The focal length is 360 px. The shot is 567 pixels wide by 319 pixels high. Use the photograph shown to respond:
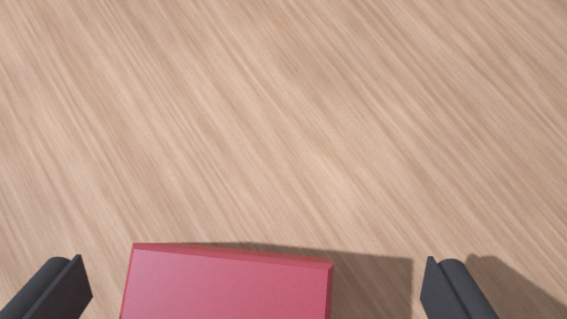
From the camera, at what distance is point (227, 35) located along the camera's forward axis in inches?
5.69

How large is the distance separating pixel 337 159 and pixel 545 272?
75mm

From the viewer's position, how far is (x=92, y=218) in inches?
5.22

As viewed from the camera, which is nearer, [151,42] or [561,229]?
[561,229]

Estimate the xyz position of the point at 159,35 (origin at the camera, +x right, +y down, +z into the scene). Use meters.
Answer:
(-0.051, -0.051, 0.147)

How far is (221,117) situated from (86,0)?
0.267ft

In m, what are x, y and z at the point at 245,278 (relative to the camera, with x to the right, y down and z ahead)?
(-0.009, 0.030, 0.091)

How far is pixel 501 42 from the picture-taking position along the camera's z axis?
0.134m

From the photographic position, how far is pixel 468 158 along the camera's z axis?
12.6 centimetres

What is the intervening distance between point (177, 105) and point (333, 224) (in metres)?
0.074

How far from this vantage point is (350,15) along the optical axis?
142 mm

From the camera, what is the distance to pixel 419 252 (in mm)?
120

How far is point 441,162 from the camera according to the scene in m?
0.126

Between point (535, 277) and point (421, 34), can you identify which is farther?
point (421, 34)

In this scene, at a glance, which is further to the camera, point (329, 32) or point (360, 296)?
point (329, 32)

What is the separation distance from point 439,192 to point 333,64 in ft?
0.198

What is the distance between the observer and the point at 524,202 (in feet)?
0.396
